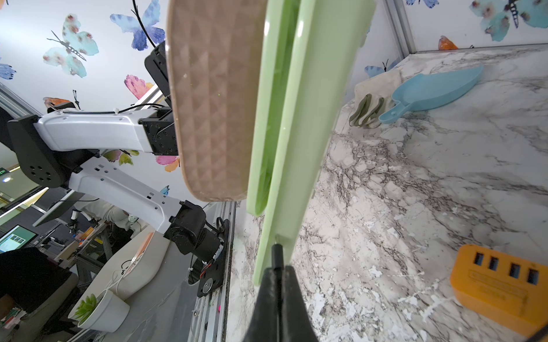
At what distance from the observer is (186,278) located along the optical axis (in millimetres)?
527

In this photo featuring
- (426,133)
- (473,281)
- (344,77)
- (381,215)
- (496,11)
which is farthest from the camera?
(496,11)

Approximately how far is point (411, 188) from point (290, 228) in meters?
0.289

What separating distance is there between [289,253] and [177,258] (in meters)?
0.656

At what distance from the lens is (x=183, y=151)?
9.9cm

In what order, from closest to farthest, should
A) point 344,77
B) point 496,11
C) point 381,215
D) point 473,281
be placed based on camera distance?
1. point 344,77
2. point 473,281
3. point 381,215
4. point 496,11

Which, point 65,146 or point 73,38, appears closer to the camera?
point 65,146

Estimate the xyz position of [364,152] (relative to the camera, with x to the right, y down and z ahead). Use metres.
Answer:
(0.199, -0.037, 0.427)

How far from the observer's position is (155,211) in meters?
0.400

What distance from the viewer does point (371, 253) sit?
0.913ft

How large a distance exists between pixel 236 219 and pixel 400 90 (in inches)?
21.12

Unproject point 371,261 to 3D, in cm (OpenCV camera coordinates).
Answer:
(13.5, 11.7, 27.2)

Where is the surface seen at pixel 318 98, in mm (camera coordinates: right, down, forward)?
(16, -24, 69)

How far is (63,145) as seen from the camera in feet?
1.026

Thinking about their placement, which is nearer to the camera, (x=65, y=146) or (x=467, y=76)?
(x=65, y=146)

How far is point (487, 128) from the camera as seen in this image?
29.4cm

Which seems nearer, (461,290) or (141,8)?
(461,290)

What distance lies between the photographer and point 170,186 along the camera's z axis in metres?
0.752

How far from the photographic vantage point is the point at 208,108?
89mm

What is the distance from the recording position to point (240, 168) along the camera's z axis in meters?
0.107

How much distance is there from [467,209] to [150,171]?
2.764 feet

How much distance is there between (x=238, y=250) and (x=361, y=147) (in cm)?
36.9

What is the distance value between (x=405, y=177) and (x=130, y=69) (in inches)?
29.96
